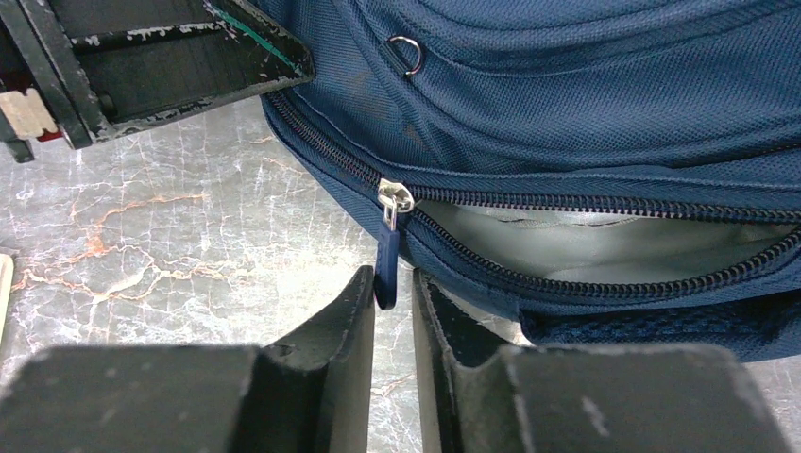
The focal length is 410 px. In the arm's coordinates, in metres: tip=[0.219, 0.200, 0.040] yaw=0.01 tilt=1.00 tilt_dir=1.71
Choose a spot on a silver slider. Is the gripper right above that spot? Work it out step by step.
Silver slider: pixel (395, 197)
Where the gripper would land: (409, 273)
Offset right in the picture ≈ 0.003 m
Offset up in the picture ≈ 0.026 m
Picture right, in the arm's axes = (cos(yaw), sin(yaw)) = (cos(0.01), sin(0.01)) = (1.000, 0.010)
Picture up, in the arm's axes = (-sin(yaw), cos(yaw)) = (-0.010, 1.000)
Move = offset right × picture right + offset up × picture up = 0.003 × (1.000, 0.010) + 0.026 × (-0.010, 1.000) = (0.003, 0.026) m
Goal = tip + move = (0.219, 0.200) + (0.003, 0.026) = (0.222, 0.226) m
Distance to move = √(0.003² + 0.026²) = 0.026 m
Lined up (within 0.02 m)? 0.026 ≥ 0.02, so no
